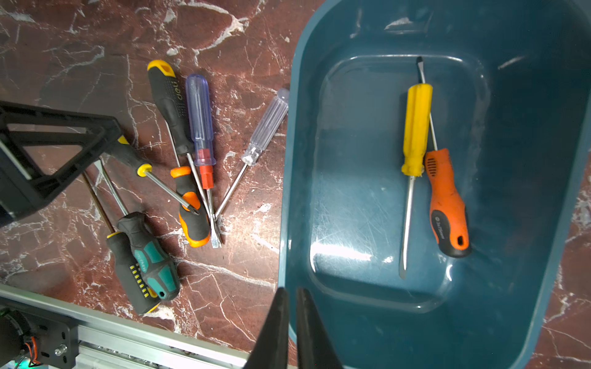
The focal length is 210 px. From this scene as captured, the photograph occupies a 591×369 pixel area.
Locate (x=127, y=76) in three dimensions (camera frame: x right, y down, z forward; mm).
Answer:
(-178, -107, 228)

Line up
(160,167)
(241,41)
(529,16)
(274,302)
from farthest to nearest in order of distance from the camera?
1. (160,167)
2. (241,41)
3. (529,16)
4. (274,302)

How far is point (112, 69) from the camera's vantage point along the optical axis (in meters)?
0.230

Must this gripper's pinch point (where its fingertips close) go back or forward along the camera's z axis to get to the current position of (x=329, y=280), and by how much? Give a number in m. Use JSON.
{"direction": "forward", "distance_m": 0.115}

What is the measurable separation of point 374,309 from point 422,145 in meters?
0.146

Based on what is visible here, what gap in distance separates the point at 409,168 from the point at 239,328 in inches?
9.63

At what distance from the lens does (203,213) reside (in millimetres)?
217

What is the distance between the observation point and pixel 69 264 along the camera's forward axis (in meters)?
0.280

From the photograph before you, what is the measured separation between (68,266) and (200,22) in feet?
1.115

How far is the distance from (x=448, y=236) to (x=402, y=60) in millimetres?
141

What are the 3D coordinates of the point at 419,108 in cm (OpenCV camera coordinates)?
(10.2, -5.4, 16.4)

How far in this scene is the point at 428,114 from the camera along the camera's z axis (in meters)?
0.164

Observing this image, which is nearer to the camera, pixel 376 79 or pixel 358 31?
pixel 358 31

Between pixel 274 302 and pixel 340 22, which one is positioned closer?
pixel 274 302

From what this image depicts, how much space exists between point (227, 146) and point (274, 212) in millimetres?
81

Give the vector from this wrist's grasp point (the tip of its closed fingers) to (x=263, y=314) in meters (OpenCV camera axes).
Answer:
(-0.031, 0.091, 0.141)

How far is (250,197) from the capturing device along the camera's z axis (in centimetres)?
22.0

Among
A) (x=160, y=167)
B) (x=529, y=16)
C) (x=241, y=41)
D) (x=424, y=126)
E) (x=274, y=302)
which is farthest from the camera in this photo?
(x=160, y=167)

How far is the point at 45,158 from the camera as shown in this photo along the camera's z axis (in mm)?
263

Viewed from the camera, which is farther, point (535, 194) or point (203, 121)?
point (203, 121)

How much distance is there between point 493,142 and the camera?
0.161 m

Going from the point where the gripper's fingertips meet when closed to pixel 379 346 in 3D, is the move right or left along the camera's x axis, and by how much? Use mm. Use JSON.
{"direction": "right", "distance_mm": 72}

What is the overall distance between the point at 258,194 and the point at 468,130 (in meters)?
0.194

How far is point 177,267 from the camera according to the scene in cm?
25.0

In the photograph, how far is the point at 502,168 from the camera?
0.504 ft

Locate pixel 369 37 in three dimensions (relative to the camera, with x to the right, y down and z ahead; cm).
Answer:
(6.2, -10.5, 16.1)

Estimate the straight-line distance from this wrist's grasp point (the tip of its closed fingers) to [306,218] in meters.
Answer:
0.108
